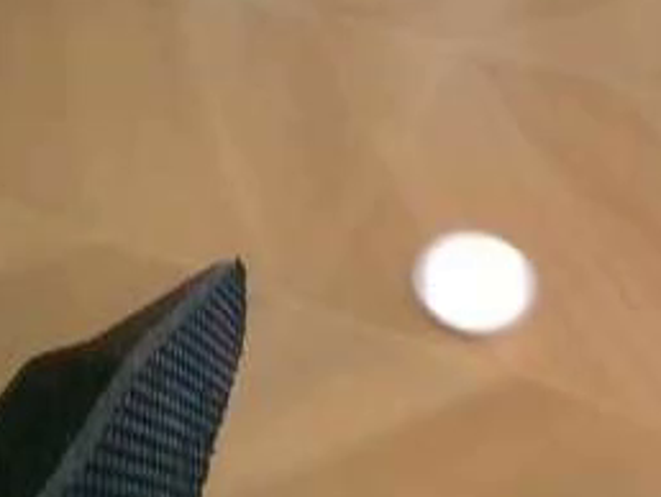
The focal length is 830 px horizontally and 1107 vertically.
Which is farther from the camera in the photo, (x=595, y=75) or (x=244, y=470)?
(x=595, y=75)

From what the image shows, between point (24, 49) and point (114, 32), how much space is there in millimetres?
101

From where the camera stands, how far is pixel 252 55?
103.6cm

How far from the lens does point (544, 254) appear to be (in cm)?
74.3

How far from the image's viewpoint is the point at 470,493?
1.925 ft

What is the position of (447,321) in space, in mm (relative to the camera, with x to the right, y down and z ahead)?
(100, 47, 695)

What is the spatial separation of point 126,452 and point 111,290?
717 millimetres

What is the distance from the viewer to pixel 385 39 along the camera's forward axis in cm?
103.4

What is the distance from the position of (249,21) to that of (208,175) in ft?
0.863

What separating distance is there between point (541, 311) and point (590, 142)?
22.1 centimetres

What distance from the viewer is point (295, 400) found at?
669 millimetres

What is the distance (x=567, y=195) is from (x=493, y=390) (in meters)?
0.222

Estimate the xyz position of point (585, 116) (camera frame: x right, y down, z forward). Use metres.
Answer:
(0.282, -0.110, 0.880)

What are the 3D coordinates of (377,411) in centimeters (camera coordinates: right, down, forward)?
(3.9, 9.6, 65.0)

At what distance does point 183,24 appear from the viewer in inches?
43.42

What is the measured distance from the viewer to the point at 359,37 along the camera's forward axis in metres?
1.040

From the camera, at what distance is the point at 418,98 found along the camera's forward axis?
36.98 inches

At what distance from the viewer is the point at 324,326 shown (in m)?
0.720

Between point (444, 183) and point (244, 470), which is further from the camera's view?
point (444, 183)

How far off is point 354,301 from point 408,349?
2.70 inches
